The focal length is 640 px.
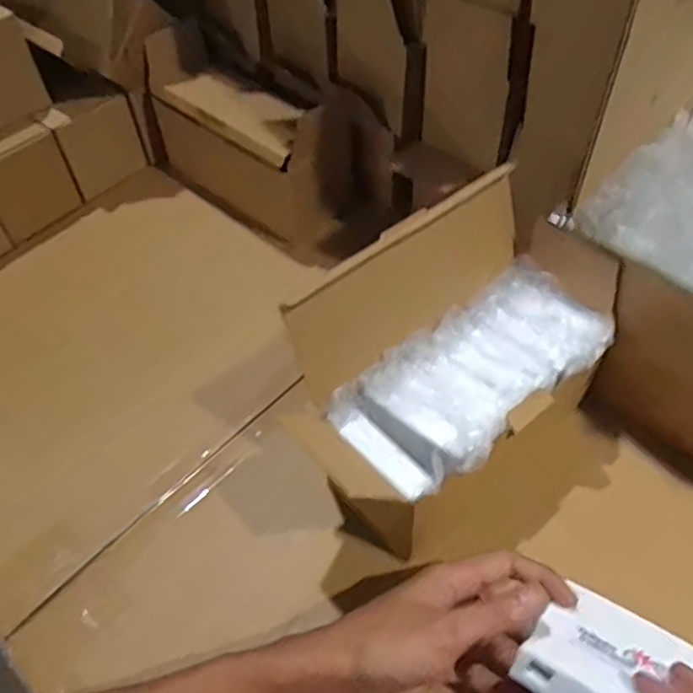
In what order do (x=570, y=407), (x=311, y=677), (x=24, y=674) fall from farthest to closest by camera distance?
1. (x=570, y=407)
2. (x=24, y=674)
3. (x=311, y=677)

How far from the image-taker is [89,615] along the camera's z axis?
17.53 inches

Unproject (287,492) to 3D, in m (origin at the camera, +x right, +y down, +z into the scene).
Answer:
(-0.045, 0.113, 0.494)

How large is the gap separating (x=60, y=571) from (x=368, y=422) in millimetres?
250

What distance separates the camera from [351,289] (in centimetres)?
42.4

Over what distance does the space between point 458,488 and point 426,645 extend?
0.533 ft

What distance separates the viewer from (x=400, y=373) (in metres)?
0.451

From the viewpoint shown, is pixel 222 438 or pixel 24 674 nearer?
pixel 24 674

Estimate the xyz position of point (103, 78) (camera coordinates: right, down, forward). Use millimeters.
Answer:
(-261, -287, 686)

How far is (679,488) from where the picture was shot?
500 mm

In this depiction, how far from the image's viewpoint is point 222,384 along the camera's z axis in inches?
22.38

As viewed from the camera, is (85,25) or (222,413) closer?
(222,413)

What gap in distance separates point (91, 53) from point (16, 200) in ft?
0.584

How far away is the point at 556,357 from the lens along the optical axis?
17.78 inches

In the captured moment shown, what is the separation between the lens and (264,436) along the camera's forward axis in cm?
53.7

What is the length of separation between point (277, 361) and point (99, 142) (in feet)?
1.171

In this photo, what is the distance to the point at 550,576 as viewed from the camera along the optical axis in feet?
1.275

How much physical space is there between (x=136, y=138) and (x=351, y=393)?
0.488m

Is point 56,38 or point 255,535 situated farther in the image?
point 56,38

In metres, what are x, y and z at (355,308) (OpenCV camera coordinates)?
(0.006, -0.025, 0.432)

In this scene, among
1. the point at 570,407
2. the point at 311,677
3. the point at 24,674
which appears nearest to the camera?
the point at 311,677

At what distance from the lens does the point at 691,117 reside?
1.584 ft

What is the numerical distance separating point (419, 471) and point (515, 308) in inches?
6.13
